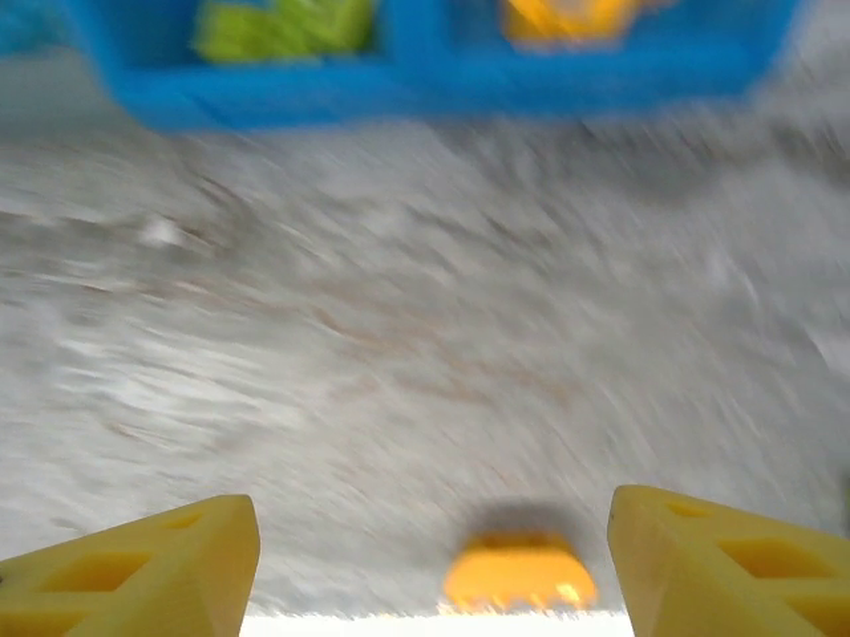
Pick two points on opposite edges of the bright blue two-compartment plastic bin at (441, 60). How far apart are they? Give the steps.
Physical size ~ 30.1 cm
Opposite edges: (97, 65), (770, 65)
Apparent size = 770 - 97 = 673 px
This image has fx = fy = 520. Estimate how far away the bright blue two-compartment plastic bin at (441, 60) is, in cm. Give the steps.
Depth = focal length * physical size / apparent size = 520 * 30.1 / 673 = 23.3 cm
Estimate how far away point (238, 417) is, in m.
0.28
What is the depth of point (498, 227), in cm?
27.3
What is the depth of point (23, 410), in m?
0.29
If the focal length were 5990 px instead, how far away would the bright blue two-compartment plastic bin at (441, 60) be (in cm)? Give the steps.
Depth = focal length * physical size / apparent size = 5990 * 30.1 / 673 = 267.9 cm
